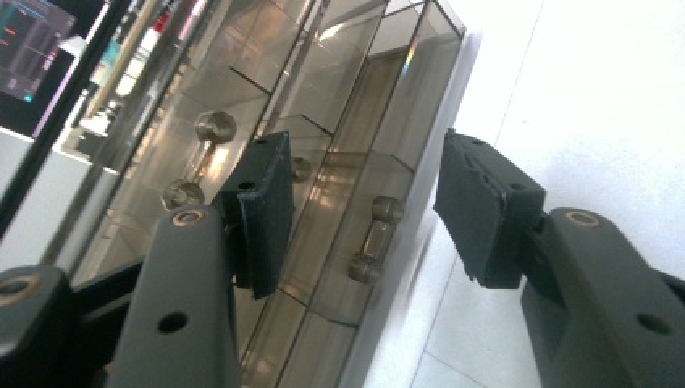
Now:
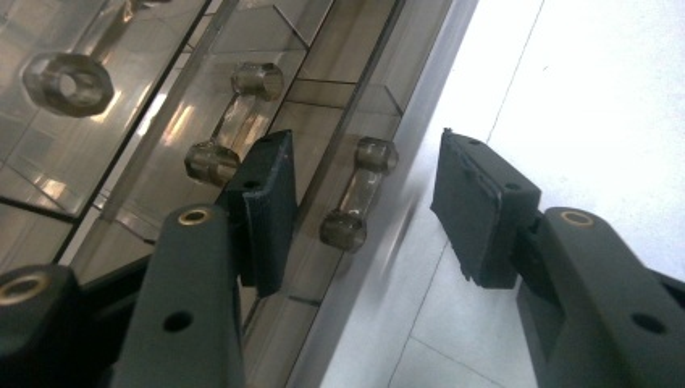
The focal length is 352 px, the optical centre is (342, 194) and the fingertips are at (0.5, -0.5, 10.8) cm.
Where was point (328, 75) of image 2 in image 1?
[352, 150]
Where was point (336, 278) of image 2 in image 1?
[370, 307]
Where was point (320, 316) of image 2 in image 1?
[360, 337]
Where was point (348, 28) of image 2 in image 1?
[371, 114]
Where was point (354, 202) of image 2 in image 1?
[371, 246]
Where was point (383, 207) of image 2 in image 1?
[403, 249]
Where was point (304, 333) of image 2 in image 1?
[346, 351]
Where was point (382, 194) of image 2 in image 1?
[402, 237]
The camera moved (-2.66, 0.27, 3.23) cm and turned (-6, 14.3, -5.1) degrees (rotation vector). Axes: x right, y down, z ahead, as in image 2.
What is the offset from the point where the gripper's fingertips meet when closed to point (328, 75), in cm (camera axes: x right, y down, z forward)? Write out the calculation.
Same point in image 1: (352, 150)
Lens distortion: small
Without the rotation = (352, 150) rotated by (6, -14.3, 5.1) degrees = (268, 107)
Parallax in x = 268 - 328 = -60 px
Pixels from centre = 268 - 342 = -74 px
Depth = (focal length * move right - pixels from centre * move ahead) / parallax = (352 * (-2.66) - (-74) * 3.23) / (-60) = (-936.32 - (-239.02)) / (-60) = -697.3 / (-60) = 11.6 cm
Right of the camera = (x - centre x) * depth / focal length = (328 - 342) * 11.6 / 352 = -0.5 cm
Down from the camera = (y - centre y) * depth / focal length = (75 - 194) * 11.6 / 352 = -3.9 cm
From the fingertips = (right, down, depth) - fingertips = (-0.5, -3.9, 11.6) - (0.5, -0.5, 10.8) = (-1.0, -3.4, 0.8) cm
If I closed now, would that point be between the fingertips? no
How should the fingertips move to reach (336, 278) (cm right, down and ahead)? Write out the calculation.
Same point in image 1: (370, 307)
Lens distortion: small
Without the rotation = (370, 307) rotated by (6, -14.3, 5.1) degrees = (273, 267)
Parallax in x = 273 - 336 = -63 px
Pixels from centre = 273 - 342 = -69 px
Depth = (focal length * move right - pixels from centre * move ahead) / parallax = (352 * (-2.66) - (-69) * 3.23) / (-63) = (-936.32 - (-222.87)) / (-63) = -713.45 / (-63) = 11.3 cm
Right of the camera = (x - centre x) * depth / focal length = (336 - 342) * 11.3 / 352 = -0.2 cm
Down from the camera = (y - centre y) * depth / focal length = (278 - 194) * 11.3 / 352 = 2.7 cm
From the fingertips = (right, down, depth) - fingertips = (-0.2, 2.7, 11.3) - (0.5, -0.5, 10.8) = (-0.7, 3.2, 0.5) cm
If I closed now, would that point be between the fingertips? no
